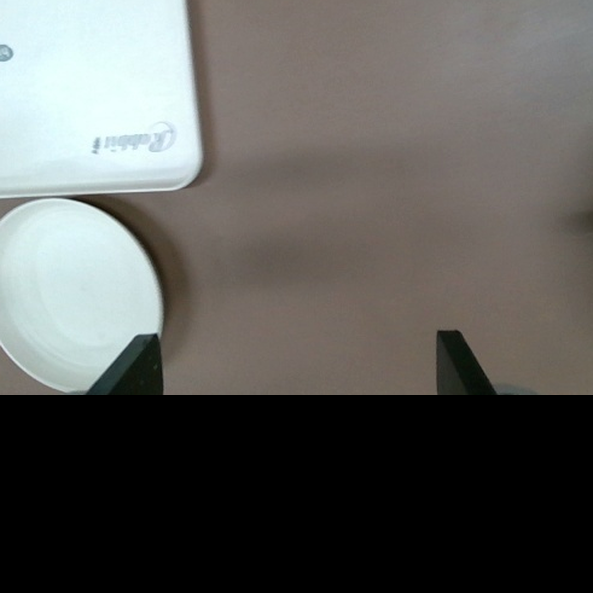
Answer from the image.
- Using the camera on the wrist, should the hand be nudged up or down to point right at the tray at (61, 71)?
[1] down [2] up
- [2] up
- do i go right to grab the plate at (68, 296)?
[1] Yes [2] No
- [2] No
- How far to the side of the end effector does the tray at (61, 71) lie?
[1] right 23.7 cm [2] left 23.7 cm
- [2] left 23.7 cm
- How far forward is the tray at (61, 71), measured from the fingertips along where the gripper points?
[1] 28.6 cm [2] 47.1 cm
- [1] 28.6 cm
